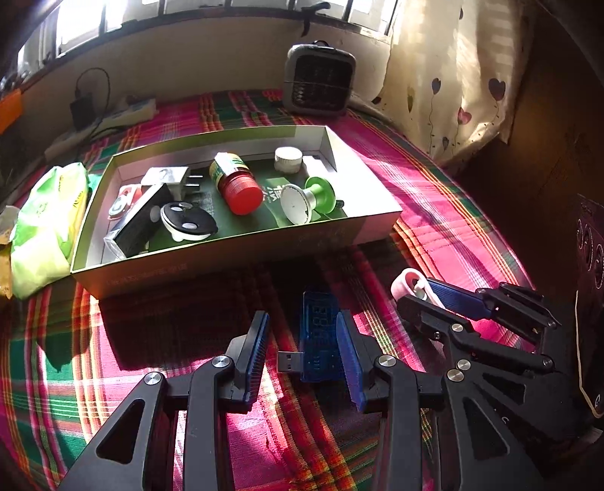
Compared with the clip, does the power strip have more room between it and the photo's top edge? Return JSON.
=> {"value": "no"}
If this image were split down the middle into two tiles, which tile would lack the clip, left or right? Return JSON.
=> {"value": "left"}
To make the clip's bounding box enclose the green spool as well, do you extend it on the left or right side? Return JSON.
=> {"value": "left"}
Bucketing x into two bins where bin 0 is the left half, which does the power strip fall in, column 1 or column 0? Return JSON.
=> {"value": "column 0"}
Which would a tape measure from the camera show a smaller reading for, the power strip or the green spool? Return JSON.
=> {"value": "the green spool"}
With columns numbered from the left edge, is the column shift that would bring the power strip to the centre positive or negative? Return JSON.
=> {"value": "positive"}
